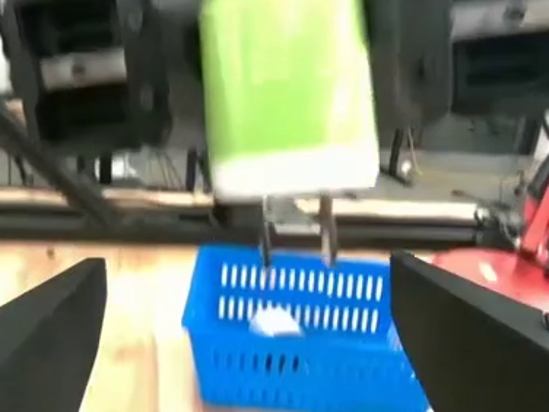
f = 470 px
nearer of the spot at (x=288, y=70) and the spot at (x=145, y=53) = the spot at (x=288, y=70)
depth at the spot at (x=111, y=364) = 29.1 cm
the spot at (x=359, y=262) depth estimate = 35.5 cm
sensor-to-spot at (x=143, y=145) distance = 15.1 cm
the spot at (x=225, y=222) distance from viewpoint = 49.9 cm
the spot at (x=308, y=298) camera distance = 35.3 cm
